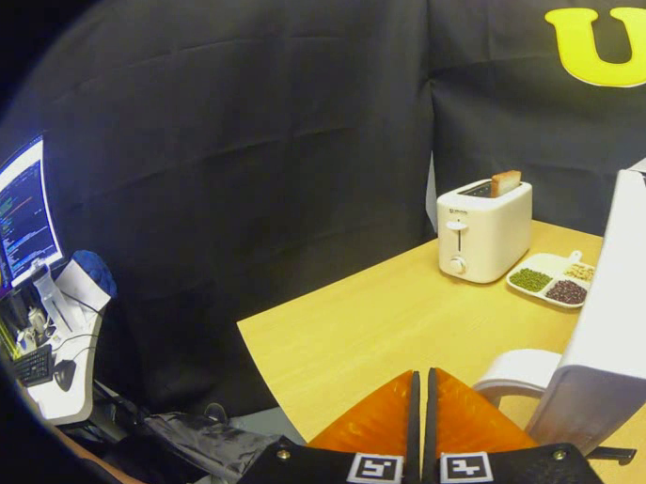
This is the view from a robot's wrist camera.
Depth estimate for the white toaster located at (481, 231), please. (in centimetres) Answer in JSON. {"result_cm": 43.9}
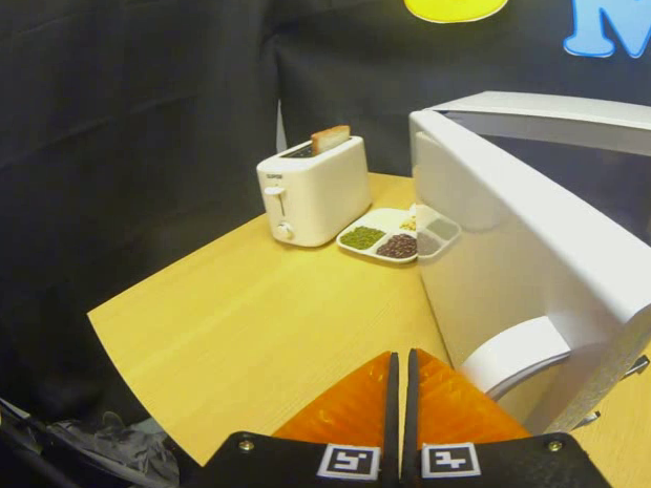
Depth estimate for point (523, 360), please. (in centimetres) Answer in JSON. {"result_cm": 10.6}
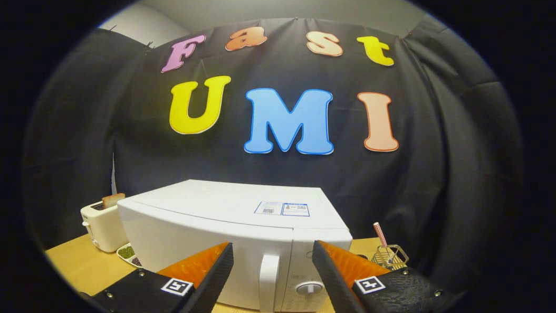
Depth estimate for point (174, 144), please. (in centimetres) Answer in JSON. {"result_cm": 69.3}
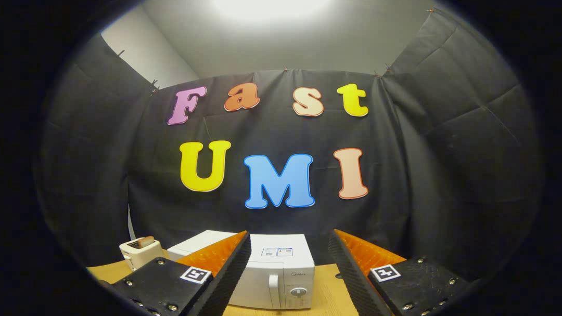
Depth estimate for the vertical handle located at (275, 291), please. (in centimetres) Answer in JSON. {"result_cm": 27.4}
